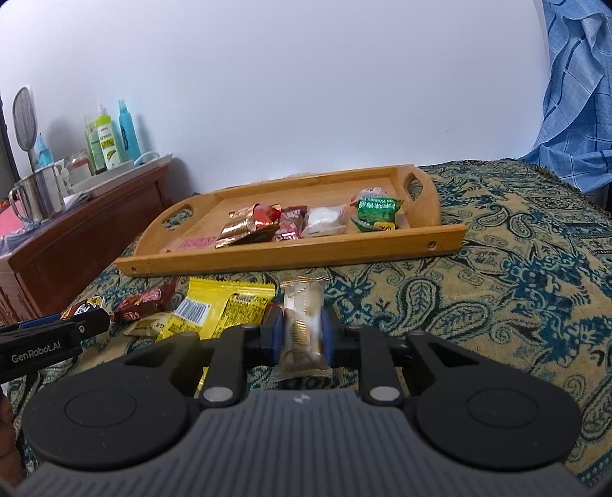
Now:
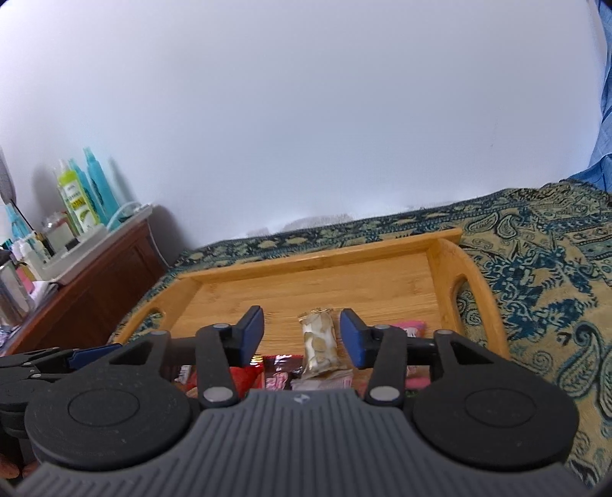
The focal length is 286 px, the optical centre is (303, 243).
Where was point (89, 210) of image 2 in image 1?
[116, 151]
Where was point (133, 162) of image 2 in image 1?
[160, 118]
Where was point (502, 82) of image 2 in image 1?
[458, 85]
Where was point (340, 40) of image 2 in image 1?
[342, 45]
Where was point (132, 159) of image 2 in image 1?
[160, 116]
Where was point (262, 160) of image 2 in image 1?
[272, 126]
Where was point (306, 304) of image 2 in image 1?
[309, 197]
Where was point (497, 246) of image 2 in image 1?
[439, 179]
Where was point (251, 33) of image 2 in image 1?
[279, 32]
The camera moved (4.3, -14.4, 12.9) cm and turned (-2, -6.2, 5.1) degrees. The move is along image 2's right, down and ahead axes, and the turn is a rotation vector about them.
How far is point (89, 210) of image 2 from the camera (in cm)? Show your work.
Match in image 1: (116, 151)
Lens distortion: too large to triangulate
Estimated depth ≈ 50.6 cm
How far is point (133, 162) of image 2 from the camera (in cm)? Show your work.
Match in image 1: (160, 118)
Lens distortion: too large to triangulate
Estimated depth ≈ 55.3 cm
